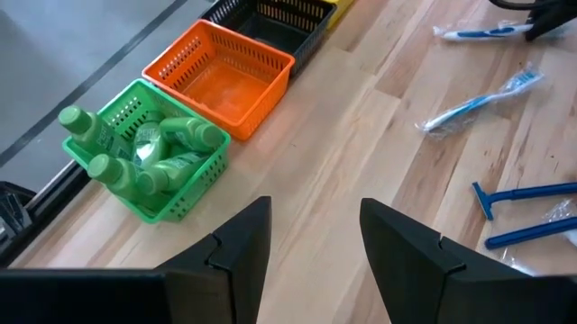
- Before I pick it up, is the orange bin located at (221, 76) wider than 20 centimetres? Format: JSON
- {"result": false}
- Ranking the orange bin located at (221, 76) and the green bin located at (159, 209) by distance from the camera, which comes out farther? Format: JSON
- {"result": "orange bin"}
